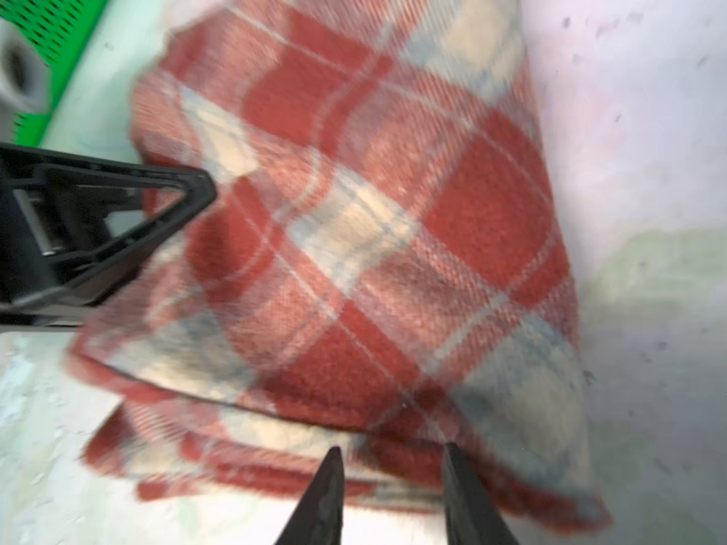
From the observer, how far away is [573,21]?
0.138 metres

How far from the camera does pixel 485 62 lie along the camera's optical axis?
10.6cm

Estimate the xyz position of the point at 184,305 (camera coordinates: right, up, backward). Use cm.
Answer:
(-7.5, -1.3, -13.6)

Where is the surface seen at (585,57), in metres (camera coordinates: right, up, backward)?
(0.099, 0.089, -0.132)

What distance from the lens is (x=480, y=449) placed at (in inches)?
3.59

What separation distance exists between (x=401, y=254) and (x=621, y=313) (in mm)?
83

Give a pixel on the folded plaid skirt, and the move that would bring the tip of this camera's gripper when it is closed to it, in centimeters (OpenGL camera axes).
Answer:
[370, 236], offset (-0.4, 6.6, -2.5)

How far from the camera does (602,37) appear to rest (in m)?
0.131

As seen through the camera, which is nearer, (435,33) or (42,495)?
(435,33)

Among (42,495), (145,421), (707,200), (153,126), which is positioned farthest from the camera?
(42,495)

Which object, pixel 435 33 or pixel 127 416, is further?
pixel 127 416

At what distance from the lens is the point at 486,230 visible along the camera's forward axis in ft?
0.330

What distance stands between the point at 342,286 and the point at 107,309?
106mm

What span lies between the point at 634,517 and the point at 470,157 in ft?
0.408

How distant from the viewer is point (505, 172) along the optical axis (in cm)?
10.0

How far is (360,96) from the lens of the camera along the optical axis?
4.77 inches

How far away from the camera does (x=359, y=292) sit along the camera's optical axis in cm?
11.3

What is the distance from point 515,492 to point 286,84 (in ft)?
0.540
